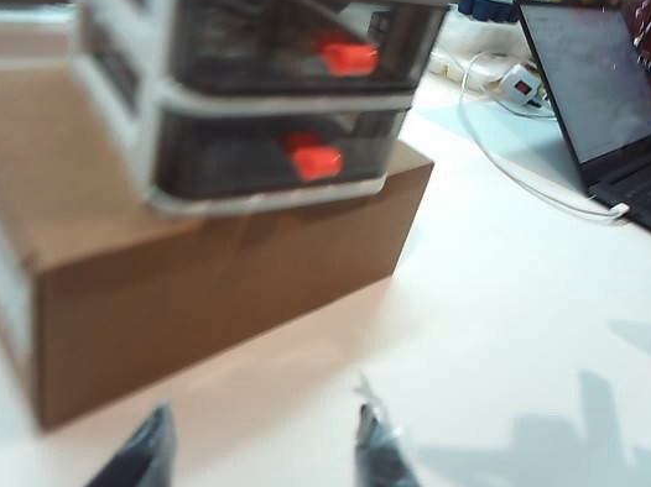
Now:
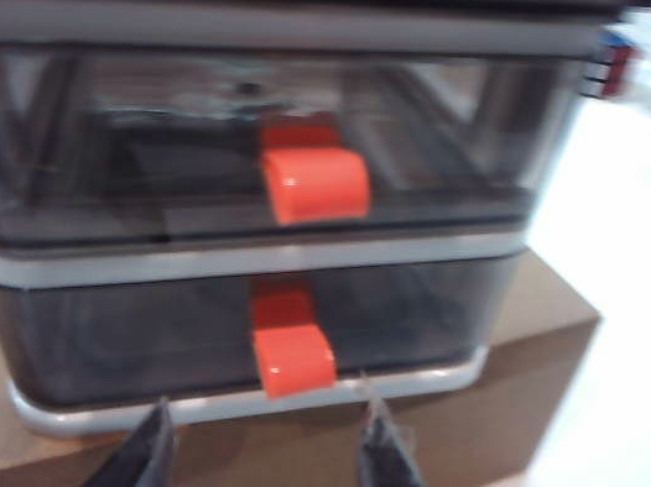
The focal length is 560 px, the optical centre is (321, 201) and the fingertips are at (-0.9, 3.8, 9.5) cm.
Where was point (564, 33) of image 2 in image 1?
out of view
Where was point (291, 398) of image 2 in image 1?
[304, 194]
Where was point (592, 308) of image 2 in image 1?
[430, 159]
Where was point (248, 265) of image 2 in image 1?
[301, 109]
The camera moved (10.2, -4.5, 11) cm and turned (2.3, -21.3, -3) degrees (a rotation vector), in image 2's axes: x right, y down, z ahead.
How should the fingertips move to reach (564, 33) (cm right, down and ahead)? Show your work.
Match in image 1: out of view, so can't triangulate
Estimated depth ~ 12.0 cm
Right of the camera = (x - centre x) * depth / focal length = (564 - 321) * 12.0 / 560 = 5.2 cm
Down from the camera = (y - centre y) * depth / focal length = (33 - 201) * 12.0 / 560 = -3.6 cm
From the fingertips = (right, down, depth) - fingertips = (5.2, -3.6, 12.0) - (-0.9, 3.8, 9.5) = (6.1, -7.4, 2.5) cm
If I closed now, would that point be between the fingertips? no
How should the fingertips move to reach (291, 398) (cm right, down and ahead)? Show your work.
Match in image 1: (304, 194)
Lens distortion: small
With the camera's turn undone = (304, 194) rotated by (-2.3, 21.3, 3) degrees = (520, 222)
Parallax in x = 520 - 291 = 229 px
Pixels from centre = 520 - 321 = 199 px
Depth = (focal length * move right - pixels from centre * move ahead) / parallax = (560 * 10.2 - 199 * 11) / 229 = (5712 - 2189) / 229 = 3523 / 229 = 15.4 cm
Right of the camera = (x - centre x) * depth / focal length = (291 - 321) * 15.4 / 560 = -0.8 cm
Down from the camera = (y - centre y) * depth / focal length = (398 - 201) * 15.4 / 560 = 5.4 cm
From the fingertips = (right, down, depth) - fingertips = (-0.8, 5.4, 15.4) - (-0.9, 3.8, 9.5) = (0.1, 1.6, 5.9) cm
If I closed now, would that point be between the fingertips? no
